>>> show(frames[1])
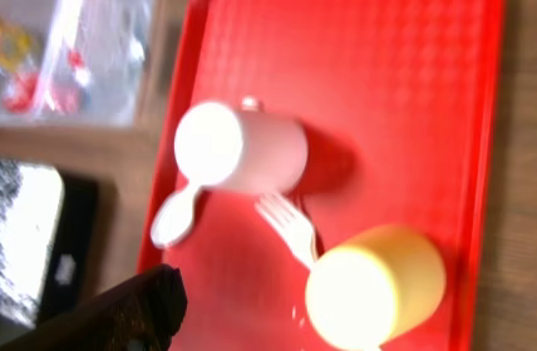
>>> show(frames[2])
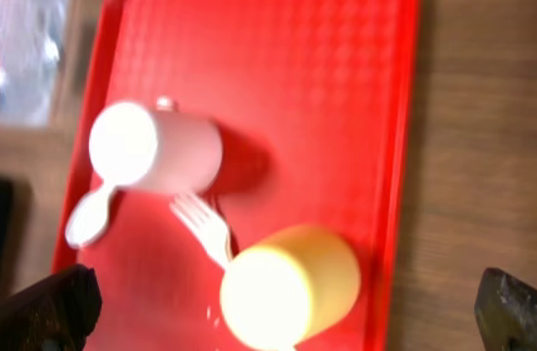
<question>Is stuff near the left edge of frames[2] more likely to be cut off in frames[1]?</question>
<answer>no</answer>
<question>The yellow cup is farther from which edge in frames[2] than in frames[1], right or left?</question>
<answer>right</answer>
